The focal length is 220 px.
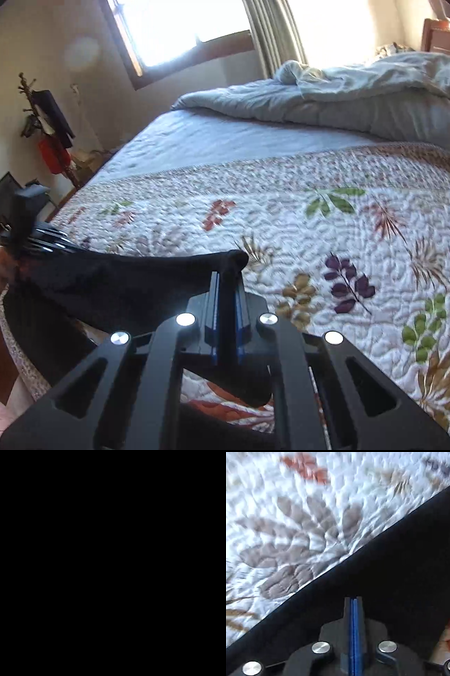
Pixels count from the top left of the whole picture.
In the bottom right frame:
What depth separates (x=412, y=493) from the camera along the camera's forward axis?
13.49 inches

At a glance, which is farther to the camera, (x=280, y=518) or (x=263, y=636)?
(x=280, y=518)

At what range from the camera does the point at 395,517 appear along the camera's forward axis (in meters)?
0.31

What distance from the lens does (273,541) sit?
9.94 inches

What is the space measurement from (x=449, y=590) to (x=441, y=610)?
0.105 feet

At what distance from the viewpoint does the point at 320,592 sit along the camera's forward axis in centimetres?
22.4

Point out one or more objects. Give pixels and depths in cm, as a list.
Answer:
- quilt (265,502): 28.2 cm

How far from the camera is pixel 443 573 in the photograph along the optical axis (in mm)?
271

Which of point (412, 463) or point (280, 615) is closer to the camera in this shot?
point (280, 615)

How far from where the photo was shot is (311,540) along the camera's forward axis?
10.36 inches

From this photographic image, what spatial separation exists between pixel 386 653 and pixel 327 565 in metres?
0.18

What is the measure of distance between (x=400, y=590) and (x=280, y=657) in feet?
0.48

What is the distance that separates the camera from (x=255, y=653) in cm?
18.2

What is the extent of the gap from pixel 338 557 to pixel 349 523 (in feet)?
0.18

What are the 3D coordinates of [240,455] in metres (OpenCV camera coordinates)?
(-0.173, -0.184, 0.326)

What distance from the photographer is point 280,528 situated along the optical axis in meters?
0.26

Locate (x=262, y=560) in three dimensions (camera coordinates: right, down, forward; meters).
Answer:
(-0.085, -0.003, 0.239)

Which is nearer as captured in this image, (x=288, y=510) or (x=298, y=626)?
(x=298, y=626)
